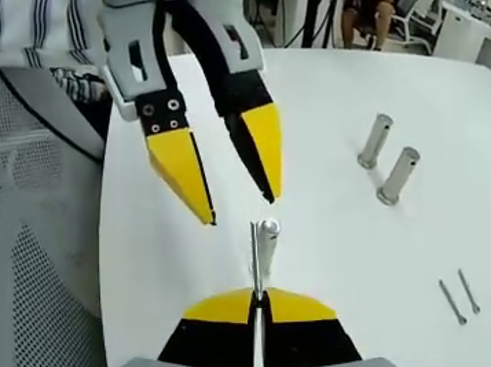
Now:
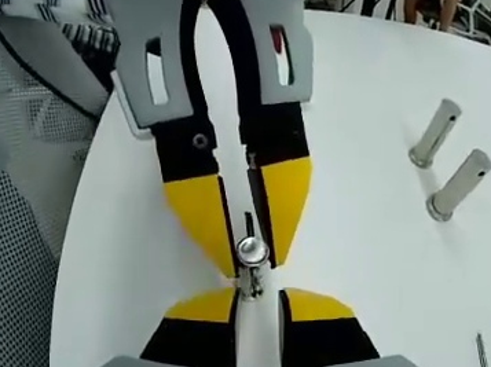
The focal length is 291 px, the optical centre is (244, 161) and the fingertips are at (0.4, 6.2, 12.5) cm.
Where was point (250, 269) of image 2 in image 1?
[269, 241]
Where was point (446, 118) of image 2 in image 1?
[381, 128]
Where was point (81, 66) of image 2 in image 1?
[79, 114]
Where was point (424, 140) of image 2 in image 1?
[367, 147]
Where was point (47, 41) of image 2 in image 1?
[49, 92]
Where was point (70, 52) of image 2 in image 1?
[69, 101]
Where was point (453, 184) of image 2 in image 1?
[394, 176]
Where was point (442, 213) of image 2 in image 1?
[390, 199]
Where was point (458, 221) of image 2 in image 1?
[405, 203]
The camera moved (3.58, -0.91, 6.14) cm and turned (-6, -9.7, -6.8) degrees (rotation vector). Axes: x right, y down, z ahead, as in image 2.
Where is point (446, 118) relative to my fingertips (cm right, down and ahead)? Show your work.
In image 1: (381, 128)
Lens distortion: too large to triangulate
Depth by eye ≈ 18.9 cm
Right of the camera ≈ 15.9 cm
Down from the camera ≈ -3.4 cm
From the fingertips = (right, down, depth) - fingertips = (15.9, -3.4, 18.9) - (0.4, 6.2, 12.5) = (15.5, -9.6, 6.4) cm
Would closing now pinch that exact spot? no
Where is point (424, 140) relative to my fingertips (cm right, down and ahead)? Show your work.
In image 1: (367, 147)
Lens distortion: too large to triangulate
Depth by eye ≈ 21.7 cm
Right of the camera ≈ 15.5 cm
Down from the camera ≈ -1.8 cm
From the fingertips = (right, down, depth) - fingertips = (15.5, -1.8, 21.7) - (0.4, 6.2, 12.5) = (15.1, -8.0, 9.2) cm
Would closing now pinch that exact spot? no
